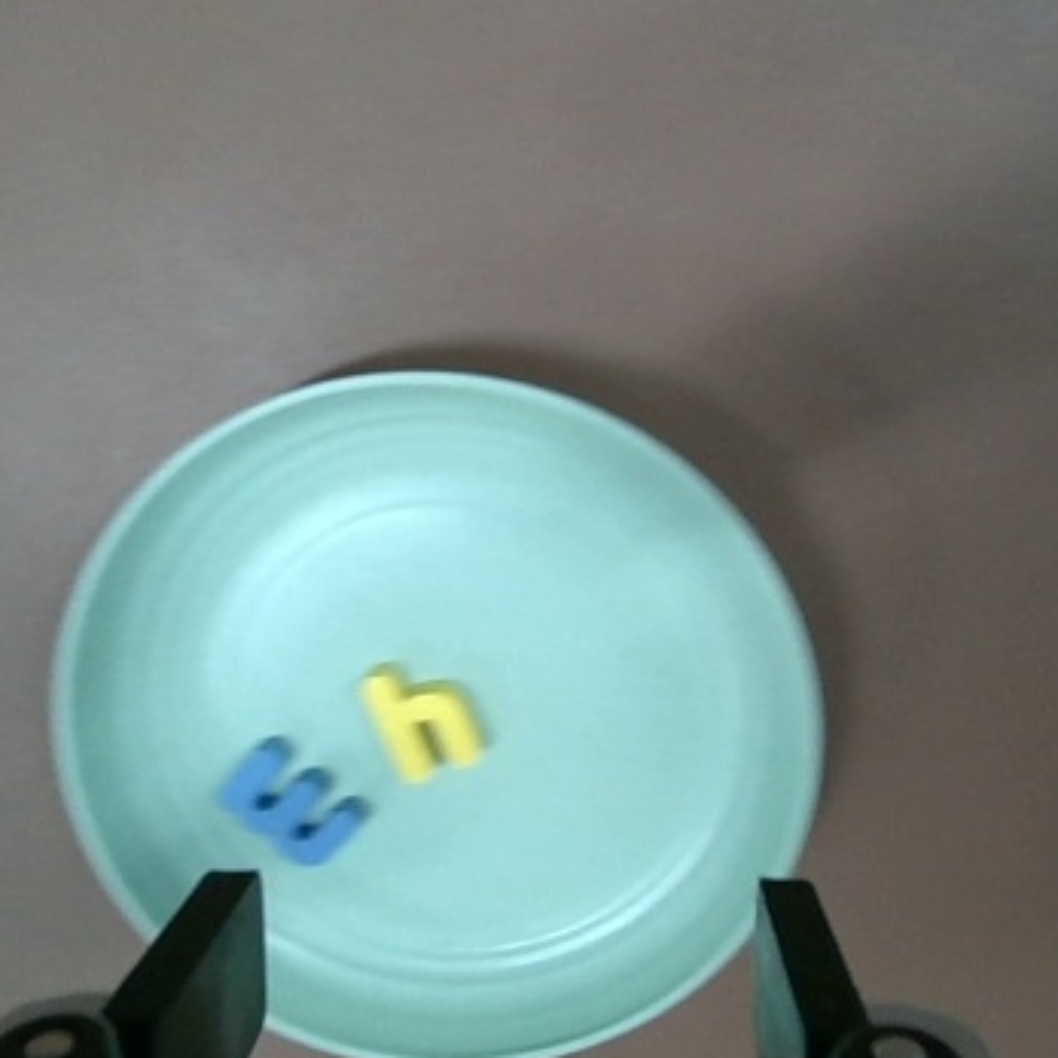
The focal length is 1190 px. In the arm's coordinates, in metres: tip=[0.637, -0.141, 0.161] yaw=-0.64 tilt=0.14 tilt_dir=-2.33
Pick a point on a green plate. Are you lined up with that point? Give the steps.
Green plate: pixel (605, 535)
Spot straight below the gripper: (555, 610)
Offset right in the image ~ 0.014 m
Offset up in the image ~ 0.022 m
Image right, in the arm's axes = (cos(yaw), sin(yaw)) = (cos(-0.64), sin(-0.64)) = (0.802, -0.597)
Image up, in the arm's axes = (-sin(yaw), cos(yaw)) = (0.597, 0.802)
Move = offset right * image right + offset up * image up = 0.014 * (0.802, -0.597) + 0.022 * (0.597, 0.802) = (0.024, 0.009) m
Goal = tip + move = (0.637, -0.141) + (0.024, 0.009) = (0.661, -0.132) m
Length of the move = sqrt(0.024**2 + 0.009**2) = 0.026 m
Lined up (within 0.02 m)? 0.026 >= 0.02, so no
